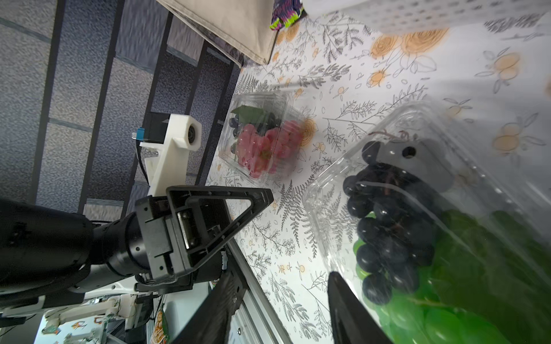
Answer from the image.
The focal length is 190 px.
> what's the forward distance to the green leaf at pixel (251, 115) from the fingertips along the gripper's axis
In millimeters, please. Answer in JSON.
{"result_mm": 268}
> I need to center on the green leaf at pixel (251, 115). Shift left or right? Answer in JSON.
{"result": "left"}
